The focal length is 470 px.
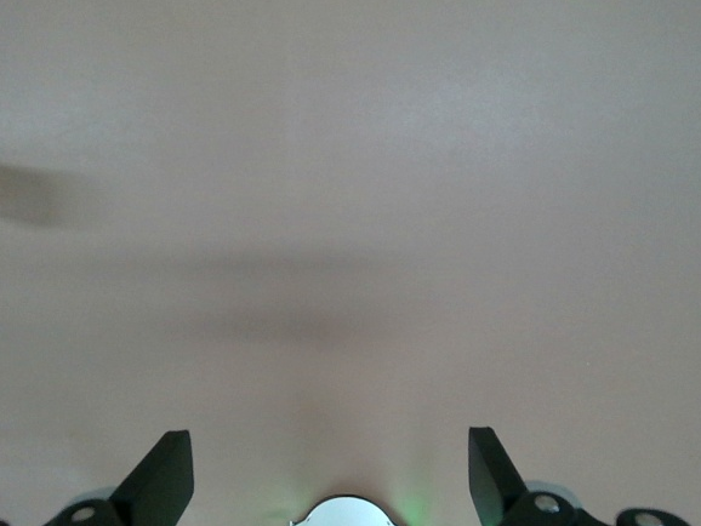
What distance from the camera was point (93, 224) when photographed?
0.68 m

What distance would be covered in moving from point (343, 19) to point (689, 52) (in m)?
0.44

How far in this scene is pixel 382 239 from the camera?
65.1 cm

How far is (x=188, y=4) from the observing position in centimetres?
61.1

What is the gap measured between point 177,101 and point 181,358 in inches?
14.57

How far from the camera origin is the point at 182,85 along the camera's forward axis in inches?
24.86

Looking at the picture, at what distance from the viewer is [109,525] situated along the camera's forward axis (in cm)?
10.0

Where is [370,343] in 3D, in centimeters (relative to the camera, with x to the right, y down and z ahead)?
(2.9, 11.7, 68.2)

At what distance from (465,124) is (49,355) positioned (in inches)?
27.79

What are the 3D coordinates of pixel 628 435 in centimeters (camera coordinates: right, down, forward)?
(41.3, 25.7, 67.9)

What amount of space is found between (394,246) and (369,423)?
10.79 inches

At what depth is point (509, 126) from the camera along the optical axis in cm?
60.8

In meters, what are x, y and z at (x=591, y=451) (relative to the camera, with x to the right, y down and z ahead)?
(0.361, 0.283, 0.688)

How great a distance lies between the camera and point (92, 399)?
73.8 cm

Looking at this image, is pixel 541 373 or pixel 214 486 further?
pixel 214 486

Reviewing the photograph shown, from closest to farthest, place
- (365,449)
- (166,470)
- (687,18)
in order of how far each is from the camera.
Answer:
1. (166,470)
2. (687,18)
3. (365,449)

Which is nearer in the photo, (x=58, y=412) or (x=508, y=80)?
(x=508, y=80)

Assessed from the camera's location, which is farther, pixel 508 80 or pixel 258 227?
pixel 258 227

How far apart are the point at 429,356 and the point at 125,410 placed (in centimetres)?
48.1

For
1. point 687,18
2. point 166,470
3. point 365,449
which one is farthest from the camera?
point 365,449

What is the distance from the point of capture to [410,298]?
66.5 centimetres

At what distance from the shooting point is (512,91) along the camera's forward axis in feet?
1.97

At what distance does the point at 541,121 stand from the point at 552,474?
0.52m
